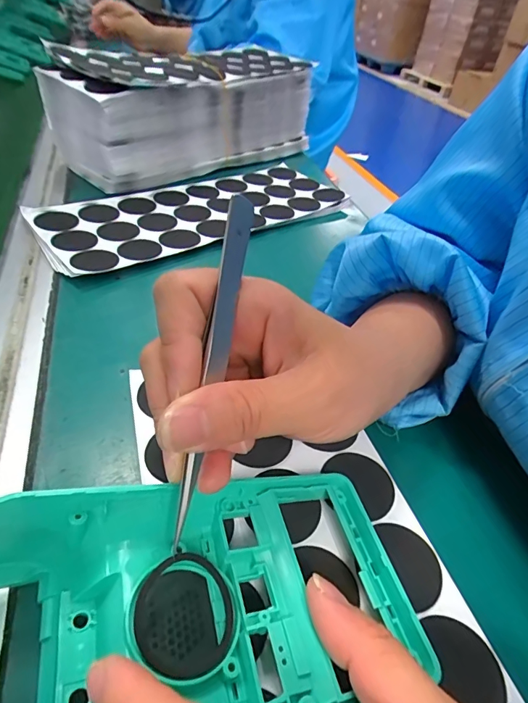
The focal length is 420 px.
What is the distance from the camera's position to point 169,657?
0.134 m

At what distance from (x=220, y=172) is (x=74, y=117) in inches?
6.62

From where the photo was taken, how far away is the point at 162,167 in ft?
1.474

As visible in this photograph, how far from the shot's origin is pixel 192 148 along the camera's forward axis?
463 millimetres

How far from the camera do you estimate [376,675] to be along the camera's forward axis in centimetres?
12.0

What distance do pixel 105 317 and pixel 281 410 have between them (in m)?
0.199

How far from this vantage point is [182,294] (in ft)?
0.451

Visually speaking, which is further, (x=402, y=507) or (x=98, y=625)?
(x=402, y=507)

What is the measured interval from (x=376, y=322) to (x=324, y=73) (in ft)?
2.430

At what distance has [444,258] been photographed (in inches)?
8.20

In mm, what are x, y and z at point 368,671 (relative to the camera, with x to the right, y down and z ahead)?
(30, 91, 121)

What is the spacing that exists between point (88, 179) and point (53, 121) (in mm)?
63

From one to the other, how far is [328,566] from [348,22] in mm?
994

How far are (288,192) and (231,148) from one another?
0.104 metres

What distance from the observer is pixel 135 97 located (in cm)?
38.0

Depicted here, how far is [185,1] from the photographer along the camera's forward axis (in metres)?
1.954

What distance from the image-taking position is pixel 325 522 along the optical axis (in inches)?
7.30

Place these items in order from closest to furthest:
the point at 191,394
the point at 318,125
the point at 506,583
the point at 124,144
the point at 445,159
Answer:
the point at 191,394 → the point at 506,583 → the point at 445,159 → the point at 124,144 → the point at 318,125

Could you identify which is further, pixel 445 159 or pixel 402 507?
pixel 445 159

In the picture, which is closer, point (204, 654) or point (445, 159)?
point (204, 654)

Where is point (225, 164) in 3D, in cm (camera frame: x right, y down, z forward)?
(-4.6, -22.6, 51.2)

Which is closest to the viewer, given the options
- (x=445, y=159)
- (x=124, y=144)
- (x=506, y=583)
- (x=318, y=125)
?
(x=506, y=583)

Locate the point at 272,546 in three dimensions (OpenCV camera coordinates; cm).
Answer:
(0.3, 7.3, 15.9)
